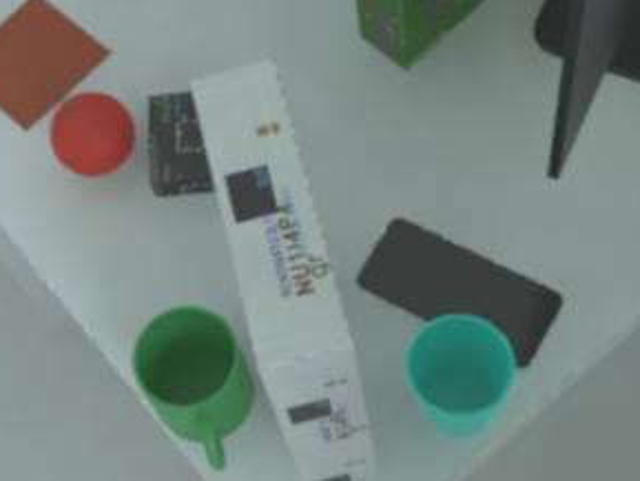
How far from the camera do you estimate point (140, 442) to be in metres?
1.950

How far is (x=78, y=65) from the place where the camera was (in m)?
1.165

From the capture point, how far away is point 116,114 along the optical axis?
1072 mm

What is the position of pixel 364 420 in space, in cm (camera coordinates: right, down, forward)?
(2.8, 11.7, 85.6)

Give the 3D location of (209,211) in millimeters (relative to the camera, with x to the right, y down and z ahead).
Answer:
(-95, -24, 1092)

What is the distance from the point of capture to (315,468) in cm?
93.0

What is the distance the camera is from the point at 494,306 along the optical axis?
1.025 m

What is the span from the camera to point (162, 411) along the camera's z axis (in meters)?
0.950

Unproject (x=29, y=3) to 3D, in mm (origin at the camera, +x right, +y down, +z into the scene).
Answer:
(-278, -227, 1201)

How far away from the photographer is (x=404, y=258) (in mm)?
1049

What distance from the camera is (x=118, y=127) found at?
1070mm

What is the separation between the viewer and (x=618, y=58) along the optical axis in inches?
43.57

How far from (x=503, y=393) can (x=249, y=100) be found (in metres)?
0.280
